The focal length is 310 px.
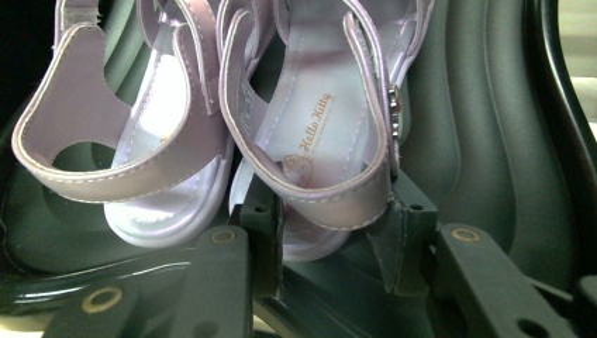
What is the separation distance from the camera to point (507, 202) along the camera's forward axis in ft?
0.393

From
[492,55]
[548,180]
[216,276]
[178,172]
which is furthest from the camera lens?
[492,55]

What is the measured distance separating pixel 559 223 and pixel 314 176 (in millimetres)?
95

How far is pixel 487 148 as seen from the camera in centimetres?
13.0

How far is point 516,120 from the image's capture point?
0.134m

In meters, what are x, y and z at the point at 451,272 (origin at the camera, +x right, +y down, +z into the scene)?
(0.030, 0.020, 0.060)

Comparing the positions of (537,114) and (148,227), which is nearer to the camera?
(148,227)

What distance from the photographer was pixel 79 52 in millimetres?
113

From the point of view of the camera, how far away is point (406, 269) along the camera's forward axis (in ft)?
0.243

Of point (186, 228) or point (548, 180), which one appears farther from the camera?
point (548, 180)

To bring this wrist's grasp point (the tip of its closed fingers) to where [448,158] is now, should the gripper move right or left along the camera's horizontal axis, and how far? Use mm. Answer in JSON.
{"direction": "right", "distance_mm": 56}

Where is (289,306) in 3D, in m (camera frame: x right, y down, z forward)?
(-0.003, 0.041, 0.091)

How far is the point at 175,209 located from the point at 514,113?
0.482 feet

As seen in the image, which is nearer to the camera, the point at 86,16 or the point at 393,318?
the point at 393,318

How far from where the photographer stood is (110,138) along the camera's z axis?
0.125 meters

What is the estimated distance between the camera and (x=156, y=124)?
132mm

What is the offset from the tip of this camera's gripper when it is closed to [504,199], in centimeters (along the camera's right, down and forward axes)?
(7.3, 0.6, 0.8)

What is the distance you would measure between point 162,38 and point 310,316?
0.144 metres

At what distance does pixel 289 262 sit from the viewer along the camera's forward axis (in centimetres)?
9.8

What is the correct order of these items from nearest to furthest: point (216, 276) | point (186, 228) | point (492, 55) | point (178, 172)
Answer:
1. point (216, 276)
2. point (178, 172)
3. point (186, 228)
4. point (492, 55)

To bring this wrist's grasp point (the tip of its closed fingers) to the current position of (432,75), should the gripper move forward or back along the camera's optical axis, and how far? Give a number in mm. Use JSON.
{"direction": "forward", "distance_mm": 38}

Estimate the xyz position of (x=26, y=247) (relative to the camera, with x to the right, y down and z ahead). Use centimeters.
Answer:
(-12.4, 3.6, 13.9)

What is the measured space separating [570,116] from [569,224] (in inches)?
1.80

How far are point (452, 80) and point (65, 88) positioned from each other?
0.165 metres

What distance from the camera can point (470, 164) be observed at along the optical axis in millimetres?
128

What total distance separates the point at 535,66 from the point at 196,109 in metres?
0.158

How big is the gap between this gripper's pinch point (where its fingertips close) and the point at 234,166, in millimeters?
33
